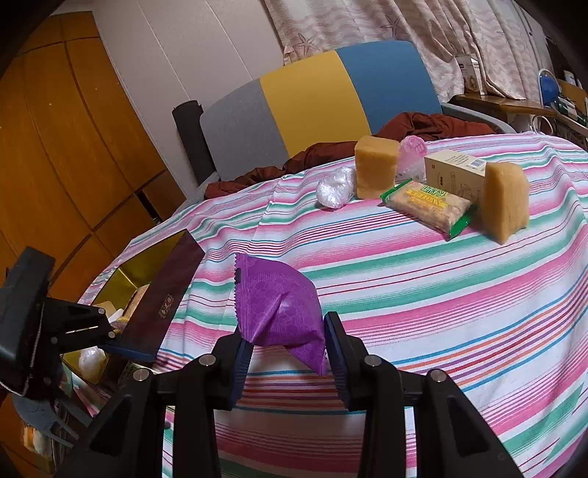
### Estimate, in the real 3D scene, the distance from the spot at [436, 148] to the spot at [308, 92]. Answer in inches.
approximately 26.8 in

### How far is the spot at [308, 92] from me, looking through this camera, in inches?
approximately 29.9 in

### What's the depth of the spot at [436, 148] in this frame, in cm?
approximately 32.5 cm

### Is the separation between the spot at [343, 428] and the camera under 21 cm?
yes

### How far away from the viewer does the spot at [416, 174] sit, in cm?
approximately 25.2 cm

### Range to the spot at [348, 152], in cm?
approximately 44.4 cm

